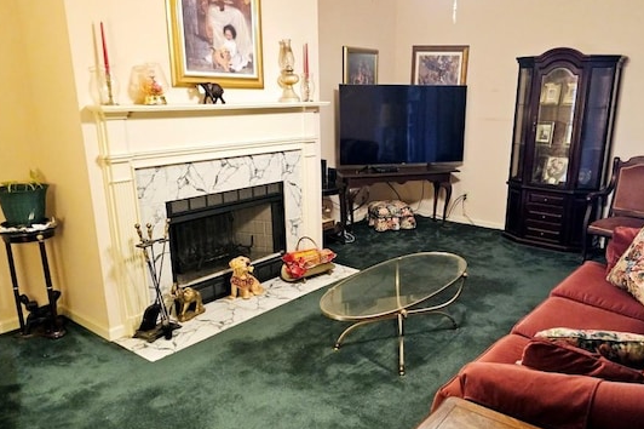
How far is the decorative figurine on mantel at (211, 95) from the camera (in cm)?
336.9
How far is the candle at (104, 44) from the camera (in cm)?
277.3
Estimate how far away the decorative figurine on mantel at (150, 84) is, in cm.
304.5
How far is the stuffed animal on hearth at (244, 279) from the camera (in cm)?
380.5
